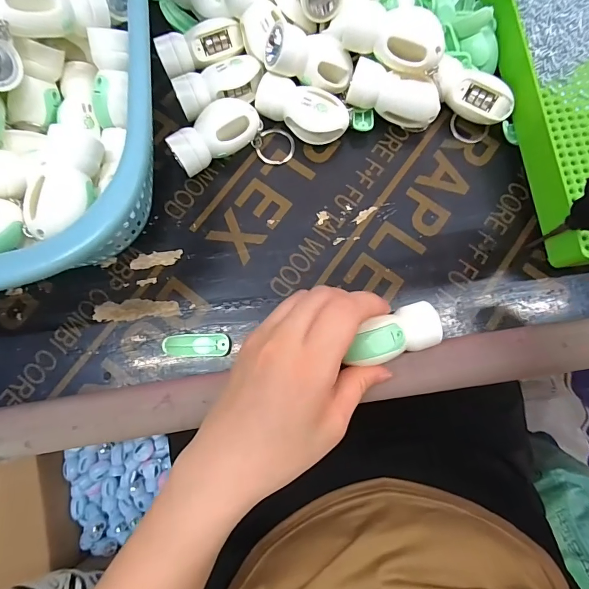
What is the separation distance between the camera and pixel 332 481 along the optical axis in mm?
358

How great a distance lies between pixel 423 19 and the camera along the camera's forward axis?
24.0 cm

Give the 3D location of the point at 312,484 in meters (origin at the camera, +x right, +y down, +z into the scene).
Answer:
(0.018, 0.185, 0.361)

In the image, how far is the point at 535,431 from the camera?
2.351 feet

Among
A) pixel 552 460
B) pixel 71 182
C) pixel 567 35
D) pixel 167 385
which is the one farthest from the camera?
pixel 552 460

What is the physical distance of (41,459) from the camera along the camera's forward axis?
2.471 ft

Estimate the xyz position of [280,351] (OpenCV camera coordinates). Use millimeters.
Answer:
(-7, 28, 185)

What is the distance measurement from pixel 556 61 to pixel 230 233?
0.272 meters

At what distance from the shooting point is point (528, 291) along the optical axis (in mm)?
262

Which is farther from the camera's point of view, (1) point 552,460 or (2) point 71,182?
(1) point 552,460

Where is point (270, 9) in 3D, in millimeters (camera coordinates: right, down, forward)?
(-17, -200, 262)

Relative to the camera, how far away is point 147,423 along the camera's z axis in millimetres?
239

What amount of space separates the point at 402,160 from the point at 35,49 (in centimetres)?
25.4

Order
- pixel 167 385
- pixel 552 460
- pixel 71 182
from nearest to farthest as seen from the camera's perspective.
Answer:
pixel 71 182, pixel 167 385, pixel 552 460

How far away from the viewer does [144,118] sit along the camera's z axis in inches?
7.27

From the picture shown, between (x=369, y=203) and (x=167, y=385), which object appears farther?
(x=369, y=203)

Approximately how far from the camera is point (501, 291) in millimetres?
262

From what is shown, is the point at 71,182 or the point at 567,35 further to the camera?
the point at 567,35

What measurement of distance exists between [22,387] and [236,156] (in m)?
0.220

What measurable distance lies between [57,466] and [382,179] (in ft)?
2.916

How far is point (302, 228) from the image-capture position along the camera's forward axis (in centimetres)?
27.3

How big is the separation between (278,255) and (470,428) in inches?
10.31

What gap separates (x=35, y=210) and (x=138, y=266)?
7.1cm
